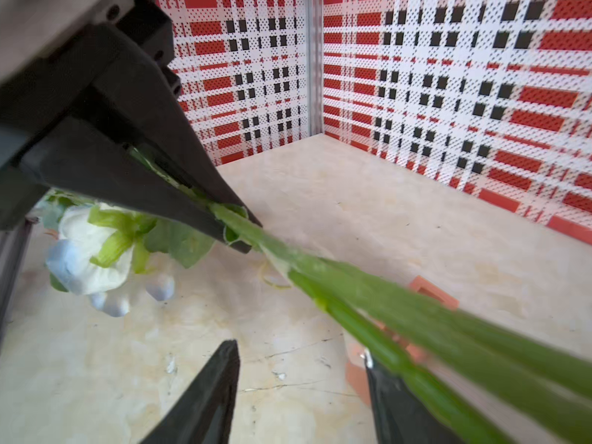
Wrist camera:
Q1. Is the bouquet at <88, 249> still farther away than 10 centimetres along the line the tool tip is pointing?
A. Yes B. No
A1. B. No

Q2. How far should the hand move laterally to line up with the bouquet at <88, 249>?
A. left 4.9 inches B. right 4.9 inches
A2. A. left 4.9 inches

